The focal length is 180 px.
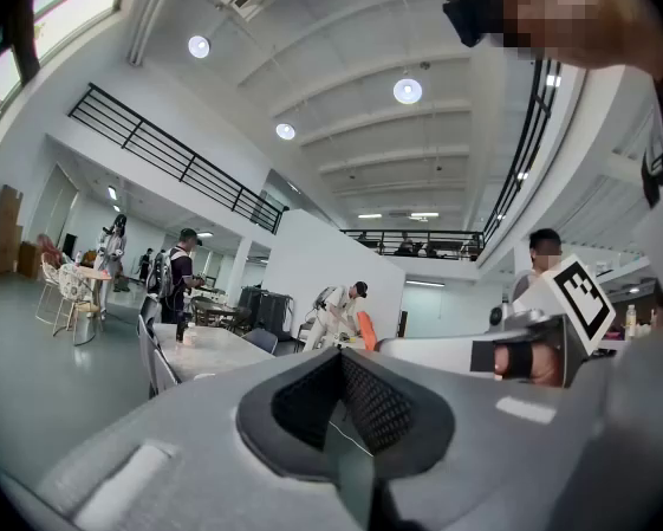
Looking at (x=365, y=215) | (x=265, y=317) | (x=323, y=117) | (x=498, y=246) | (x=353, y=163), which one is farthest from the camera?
(x=365, y=215)

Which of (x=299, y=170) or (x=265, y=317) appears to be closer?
(x=265, y=317)

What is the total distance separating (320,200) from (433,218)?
4943 mm

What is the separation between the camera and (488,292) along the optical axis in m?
4.218

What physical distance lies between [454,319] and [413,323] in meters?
1.271

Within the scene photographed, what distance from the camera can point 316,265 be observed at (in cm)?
424.6

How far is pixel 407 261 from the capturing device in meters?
4.673

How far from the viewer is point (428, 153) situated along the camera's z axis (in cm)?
444.0

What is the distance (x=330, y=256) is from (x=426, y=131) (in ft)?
14.869

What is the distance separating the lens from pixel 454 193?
5569mm

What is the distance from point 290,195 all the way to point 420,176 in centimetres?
501.2

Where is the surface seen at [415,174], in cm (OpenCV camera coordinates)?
(289.6, -319.7, 542.7)

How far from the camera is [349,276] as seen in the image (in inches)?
148.56

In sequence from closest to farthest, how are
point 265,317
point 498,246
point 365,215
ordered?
point 498,246 → point 265,317 → point 365,215

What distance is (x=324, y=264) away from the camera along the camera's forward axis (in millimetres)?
4143

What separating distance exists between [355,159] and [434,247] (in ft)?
13.142

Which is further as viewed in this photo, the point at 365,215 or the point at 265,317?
the point at 365,215

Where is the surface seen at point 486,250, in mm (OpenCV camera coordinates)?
(3253, -318, 2996)

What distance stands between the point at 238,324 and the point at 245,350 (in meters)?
2.326

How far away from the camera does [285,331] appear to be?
401.1cm

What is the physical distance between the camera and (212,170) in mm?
3726

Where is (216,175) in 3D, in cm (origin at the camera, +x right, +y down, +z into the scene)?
(-293.0, -225.0, 385.6)

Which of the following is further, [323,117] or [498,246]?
[323,117]
